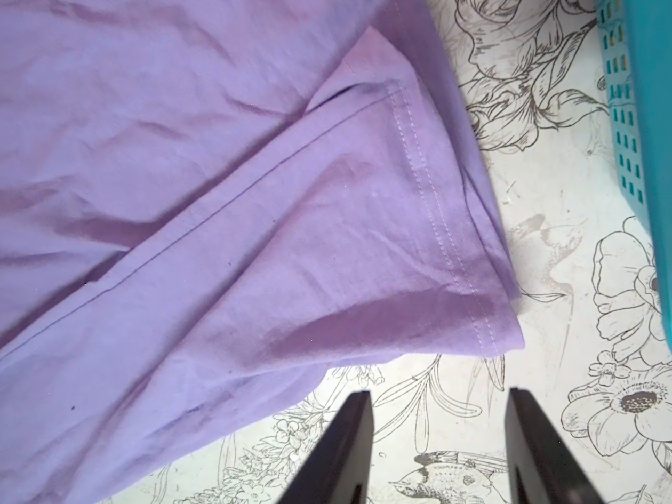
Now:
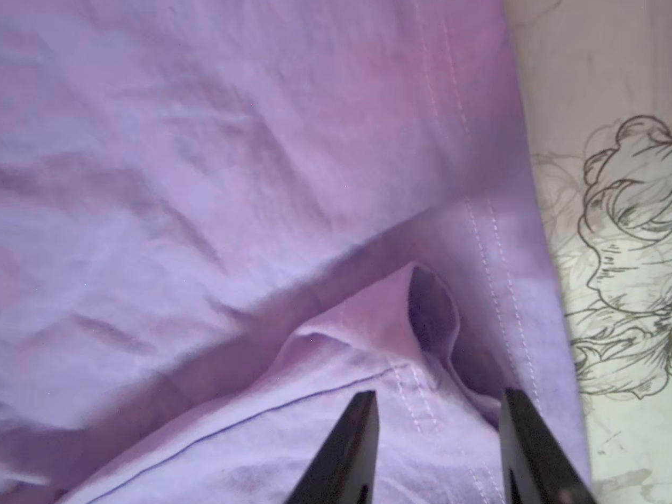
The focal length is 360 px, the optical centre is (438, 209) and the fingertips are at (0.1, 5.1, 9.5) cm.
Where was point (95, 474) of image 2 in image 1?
[159, 232]
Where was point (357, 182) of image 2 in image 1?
out of view
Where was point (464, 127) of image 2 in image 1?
out of view
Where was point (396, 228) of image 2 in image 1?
[337, 15]
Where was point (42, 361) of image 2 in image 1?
[115, 157]
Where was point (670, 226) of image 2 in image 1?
[513, 11]
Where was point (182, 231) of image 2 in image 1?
[207, 41]
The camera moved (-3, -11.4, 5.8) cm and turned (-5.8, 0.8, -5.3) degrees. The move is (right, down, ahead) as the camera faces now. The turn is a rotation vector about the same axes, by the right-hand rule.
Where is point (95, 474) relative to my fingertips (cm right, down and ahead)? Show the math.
Same point in image 1: (159, 232)
Lens distortion: small
With the camera's turn undone = (159, 232) rotated by (5.8, -0.8, 5.3) degrees = (151, 169)
Disparity in y = 169 − 474 = -305 px
Pixels from centre = 169 − 209 = -40 px
Depth = (focal length × move down − pixels from centre × move ahead) / disparity = (360 × (-11.4) − (-40) × 5.8) / (-305) = (-4104 − (-232)) / (-305) = -3872 / (-305) = 12.7 cm
Right of the camera ≈ -12.1 cm
Down from the camera ≈ 8.8 cm
Offset = (right, down, depth) − fingertips = (-12.1, 8.8, 12.7) − (0.1, 5.1, 9.5) = (-12.2, 3.7, 3.2) cm
Would the fingertips close on that exact spot? no
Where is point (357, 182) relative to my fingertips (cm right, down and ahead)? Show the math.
Same point in image 1: out of view, so can't triangulate
Depth ≈ 11.1 cm
Right of the camera = (x − centre x) × depth / focal length = (357 − 438) × 11.1 / 360 = -2.5 cm
Down from the camera = (y − centre y) × depth / focal length = (182 − 209) × 11.1 / 360 = -0.8 cm
Offset = (right, down, depth) − fingertips = (-2.5, -0.8, 11.1) − (0.1, 5.1, 9.5) = (-2.6, -5.9, 1.6) cm
Would the fingertips close on that exact spot? no
